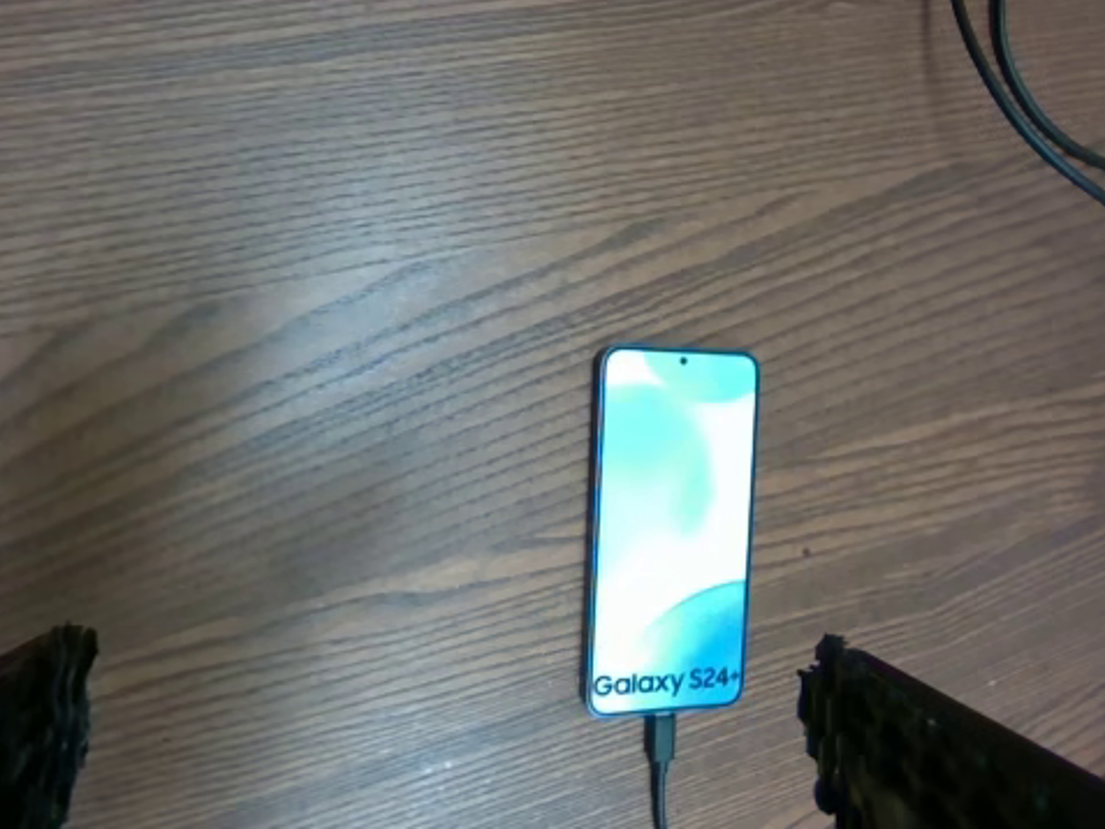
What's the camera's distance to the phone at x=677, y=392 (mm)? 321 millimeters
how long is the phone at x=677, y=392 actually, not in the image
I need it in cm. 15.7 centimeters
